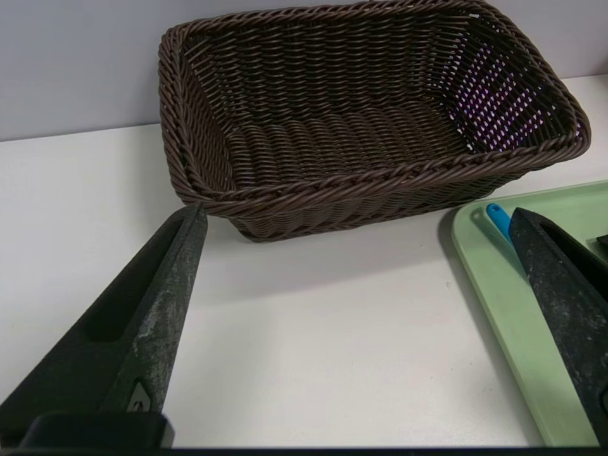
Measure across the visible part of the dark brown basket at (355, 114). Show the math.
True span ~ 29.6 cm
Opposite edges: (164, 141), (557, 78)
Span in pixels = sqrt((557 - 164)**2 + (141 - 78)**2) = 398 px
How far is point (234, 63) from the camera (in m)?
0.363
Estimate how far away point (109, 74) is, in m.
0.368
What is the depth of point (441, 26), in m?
0.382
